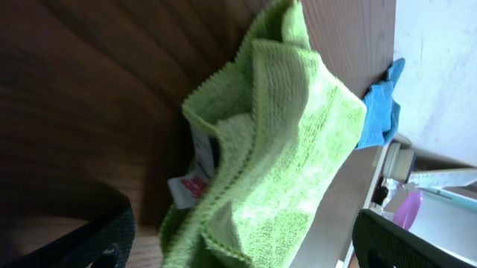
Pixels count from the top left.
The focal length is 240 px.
how far till the fingertips are even with the cloth seen at (x=282, y=114)
(a) 0.014 metres
(b) 0.004 metres
(c) 0.008 metres
(d) 0.025 metres
Answer: (d)
Is the arm lined up on the cloth seen at (x=282, y=114), give or take 0.018 metres?
(a) Yes
(b) No
Answer: (b)
